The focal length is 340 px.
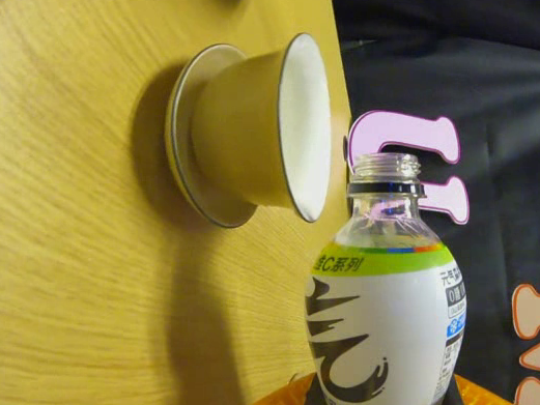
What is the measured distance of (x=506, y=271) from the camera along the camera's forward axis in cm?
50.3

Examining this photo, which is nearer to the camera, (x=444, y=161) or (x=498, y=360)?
(x=498, y=360)

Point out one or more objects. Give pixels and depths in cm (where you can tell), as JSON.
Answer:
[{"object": "teacup", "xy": [262, 126]}, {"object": "bottle", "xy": [387, 328], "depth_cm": 8.2}]

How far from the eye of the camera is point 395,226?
0.323ft

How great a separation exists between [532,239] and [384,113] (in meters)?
0.496

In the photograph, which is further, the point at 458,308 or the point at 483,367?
the point at 483,367

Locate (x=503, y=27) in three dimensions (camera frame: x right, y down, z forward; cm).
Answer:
(60.9, -62.9, 68.1)

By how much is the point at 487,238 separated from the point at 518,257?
8.0 cm

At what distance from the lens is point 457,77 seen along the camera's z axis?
28.91 inches

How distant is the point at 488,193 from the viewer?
60.5 cm

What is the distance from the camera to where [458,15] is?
71.7cm

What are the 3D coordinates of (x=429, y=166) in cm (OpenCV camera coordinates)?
(35.9, -10.1, 69.5)

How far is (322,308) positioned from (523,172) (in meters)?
0.747

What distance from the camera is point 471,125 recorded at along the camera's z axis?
685 millimetres

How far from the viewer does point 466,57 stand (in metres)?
0.737

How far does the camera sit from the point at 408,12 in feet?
2.526

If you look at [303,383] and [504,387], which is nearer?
[303,383]

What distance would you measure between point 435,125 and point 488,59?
0.315 meters
